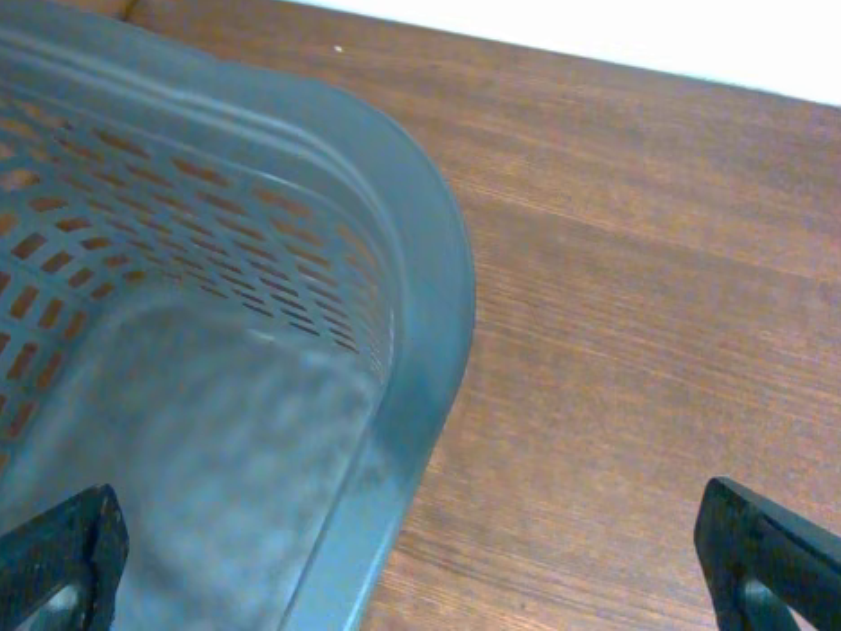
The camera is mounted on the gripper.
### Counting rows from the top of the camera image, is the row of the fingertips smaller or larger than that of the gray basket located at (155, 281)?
Larger.

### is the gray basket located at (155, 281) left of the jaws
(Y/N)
Y.

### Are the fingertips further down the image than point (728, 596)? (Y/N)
N.

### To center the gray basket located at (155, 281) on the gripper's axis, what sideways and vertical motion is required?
Left 7.5 in and down 3.8 in.

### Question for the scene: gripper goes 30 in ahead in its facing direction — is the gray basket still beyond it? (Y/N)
N.

